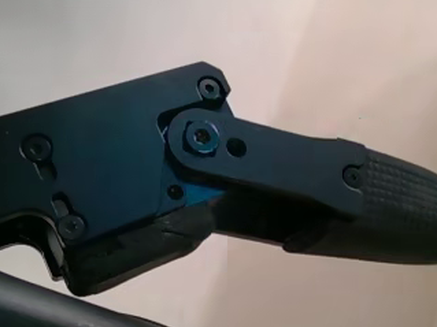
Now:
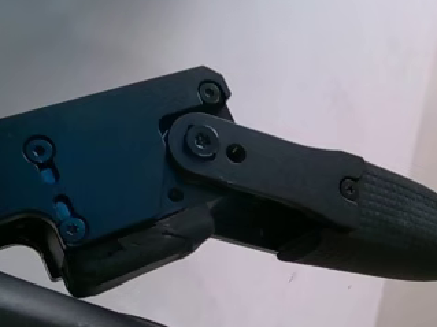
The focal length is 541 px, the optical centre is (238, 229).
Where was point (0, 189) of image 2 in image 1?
on the gripper
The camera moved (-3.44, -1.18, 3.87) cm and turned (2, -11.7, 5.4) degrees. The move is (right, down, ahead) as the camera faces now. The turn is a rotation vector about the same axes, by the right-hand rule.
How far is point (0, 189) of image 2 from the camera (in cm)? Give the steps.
In image 1: it moves with the camera, so can't triangulate
Depth ≈ 7.3 cm
